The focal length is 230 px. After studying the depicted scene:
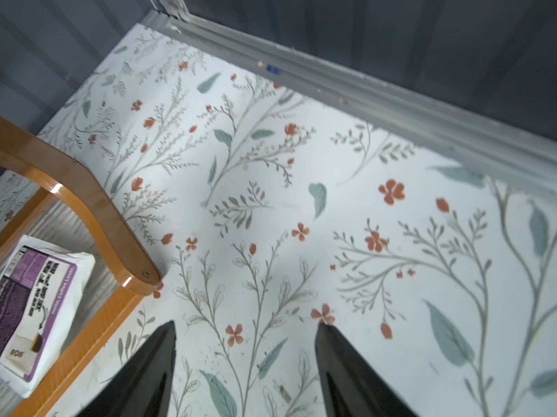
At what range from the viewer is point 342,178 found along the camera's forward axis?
19.2 centimetres

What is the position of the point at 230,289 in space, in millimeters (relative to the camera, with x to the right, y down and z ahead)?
(-38, 59, 178)

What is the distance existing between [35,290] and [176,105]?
0.217 metres

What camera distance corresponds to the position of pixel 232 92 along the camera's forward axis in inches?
9.80

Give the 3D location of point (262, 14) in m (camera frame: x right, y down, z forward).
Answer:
(-0.022, -0.231, 0.294)

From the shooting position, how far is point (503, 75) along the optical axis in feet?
0.643

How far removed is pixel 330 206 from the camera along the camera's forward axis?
0.611 feet

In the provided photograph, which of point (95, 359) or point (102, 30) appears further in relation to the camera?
point (102, 30)

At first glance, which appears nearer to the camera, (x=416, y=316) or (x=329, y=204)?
(x=416, y=316)

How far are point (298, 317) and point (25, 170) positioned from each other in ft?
0.760

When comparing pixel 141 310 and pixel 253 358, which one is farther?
pixel 141 310

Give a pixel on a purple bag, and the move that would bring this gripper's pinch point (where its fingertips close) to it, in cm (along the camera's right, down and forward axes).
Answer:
[29, 310], offset (-19.4, 3.1, 7.4)

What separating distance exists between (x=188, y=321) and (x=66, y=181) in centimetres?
15.7

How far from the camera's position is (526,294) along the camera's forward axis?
0.489ft

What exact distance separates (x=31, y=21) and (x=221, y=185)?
36.6cm

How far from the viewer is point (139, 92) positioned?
28.7 cm

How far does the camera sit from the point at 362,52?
0.250 m

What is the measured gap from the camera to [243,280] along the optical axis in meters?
0.179
